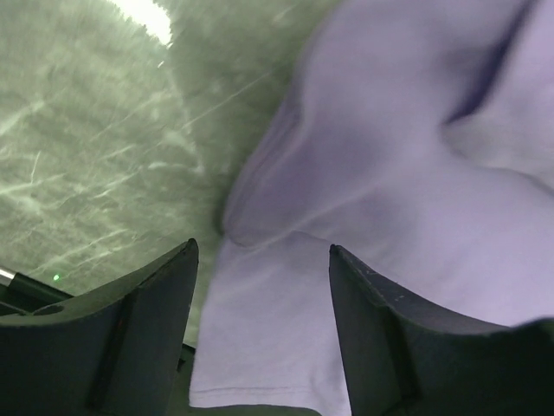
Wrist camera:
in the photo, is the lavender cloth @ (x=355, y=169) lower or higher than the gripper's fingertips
The lavender cloth @ (x=355, y=169) is higher in the photo.

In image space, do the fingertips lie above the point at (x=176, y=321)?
Yes.

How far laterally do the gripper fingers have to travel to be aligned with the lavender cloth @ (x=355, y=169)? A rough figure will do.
About 4 centimetres right, I think.

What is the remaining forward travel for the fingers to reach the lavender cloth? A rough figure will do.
Around 3 centimetres forward.

